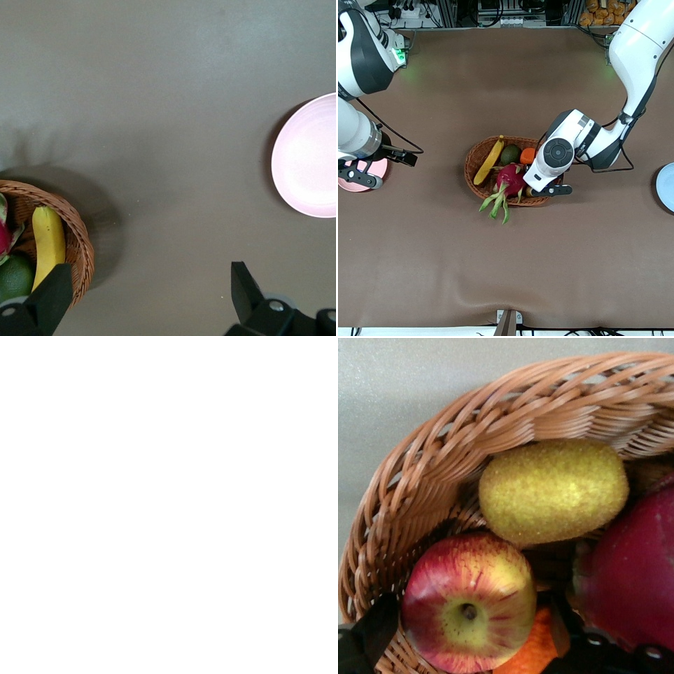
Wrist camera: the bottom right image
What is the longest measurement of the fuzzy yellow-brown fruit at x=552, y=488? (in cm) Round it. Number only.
6
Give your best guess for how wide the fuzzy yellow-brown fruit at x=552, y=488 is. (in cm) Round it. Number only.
4
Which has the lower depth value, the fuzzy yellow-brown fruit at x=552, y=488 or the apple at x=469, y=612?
fuzzy yellow-brown fruit
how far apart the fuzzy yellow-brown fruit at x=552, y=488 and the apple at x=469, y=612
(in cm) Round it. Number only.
7
